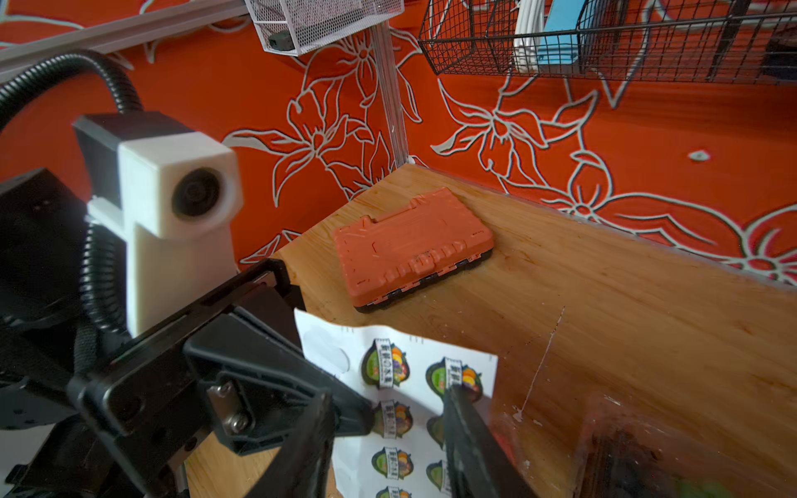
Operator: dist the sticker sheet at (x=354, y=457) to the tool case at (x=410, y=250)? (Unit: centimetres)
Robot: 38.5
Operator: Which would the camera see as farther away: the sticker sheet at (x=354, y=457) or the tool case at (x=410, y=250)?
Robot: tool case
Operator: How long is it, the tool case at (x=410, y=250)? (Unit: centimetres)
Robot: 26.4
